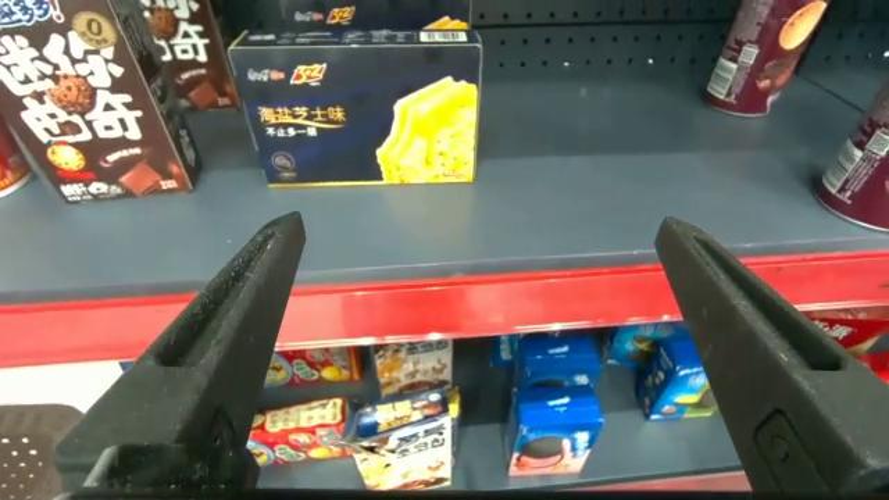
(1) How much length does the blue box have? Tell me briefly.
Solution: I'd say 6.1 in.
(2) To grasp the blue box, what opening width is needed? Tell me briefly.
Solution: About 4.0 in across.
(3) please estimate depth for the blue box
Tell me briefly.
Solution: Roughly 12.1 in from the viewpoint.
